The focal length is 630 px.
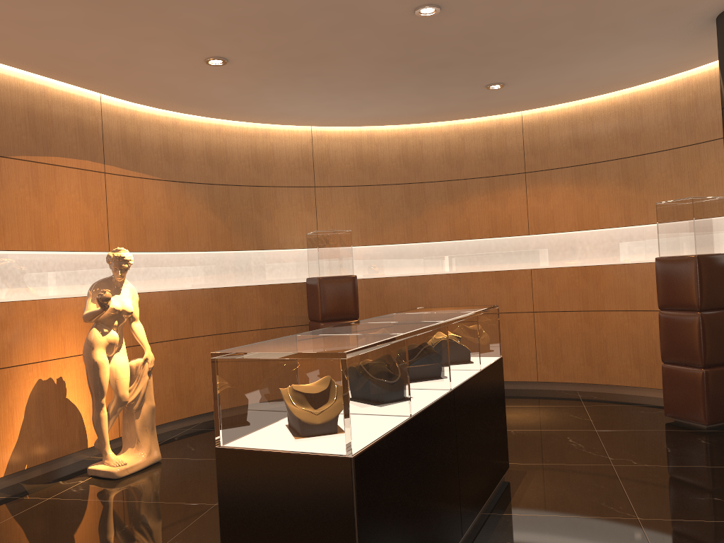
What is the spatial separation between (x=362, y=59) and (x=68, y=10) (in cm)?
227

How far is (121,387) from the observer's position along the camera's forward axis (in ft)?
16.8

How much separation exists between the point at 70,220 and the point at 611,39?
4.86 metres

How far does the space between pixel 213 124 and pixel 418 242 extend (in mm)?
2809

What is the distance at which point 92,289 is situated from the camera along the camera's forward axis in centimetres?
507

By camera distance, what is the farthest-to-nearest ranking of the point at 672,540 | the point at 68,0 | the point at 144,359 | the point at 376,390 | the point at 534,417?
the point at 534,417 > the point at 144,359 > the point at 68,0 > the point at 672,540 > the point at 376,390

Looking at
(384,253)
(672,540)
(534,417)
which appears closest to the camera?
(672,540)

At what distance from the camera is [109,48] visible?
4.72 meters

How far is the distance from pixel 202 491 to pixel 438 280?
414cm

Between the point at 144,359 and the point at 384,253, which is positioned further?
the point at 384,253

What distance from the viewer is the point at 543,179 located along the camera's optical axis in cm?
738

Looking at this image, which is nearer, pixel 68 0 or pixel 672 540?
pixel 672 540

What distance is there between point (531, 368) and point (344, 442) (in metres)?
5.68

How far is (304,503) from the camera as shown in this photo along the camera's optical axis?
7.58ft

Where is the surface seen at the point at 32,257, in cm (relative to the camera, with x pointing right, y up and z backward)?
(-272, 11, -518)

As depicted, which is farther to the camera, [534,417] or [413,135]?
[413,135]

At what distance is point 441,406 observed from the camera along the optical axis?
316 centimetres

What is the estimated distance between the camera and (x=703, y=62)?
233 inches

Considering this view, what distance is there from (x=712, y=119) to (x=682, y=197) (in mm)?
788

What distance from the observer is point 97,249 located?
5.79 m

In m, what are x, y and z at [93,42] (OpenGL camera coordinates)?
(-1.97, 1.68, -4.60)

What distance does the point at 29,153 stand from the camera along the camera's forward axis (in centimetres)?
519

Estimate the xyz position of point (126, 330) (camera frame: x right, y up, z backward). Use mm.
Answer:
(-2271, -569, -6039)
